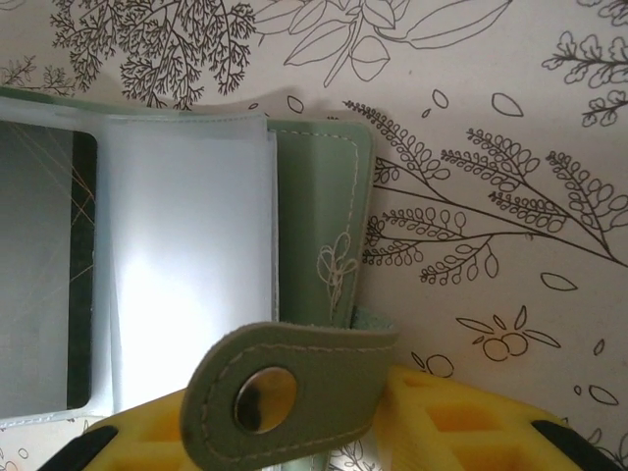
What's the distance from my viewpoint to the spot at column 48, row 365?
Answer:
111 mm.
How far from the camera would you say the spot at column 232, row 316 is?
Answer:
It's about 96 mm away.
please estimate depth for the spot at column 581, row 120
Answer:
Somewhere near 72 mm.
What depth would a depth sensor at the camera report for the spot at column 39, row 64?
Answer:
Roughly 132 mm.
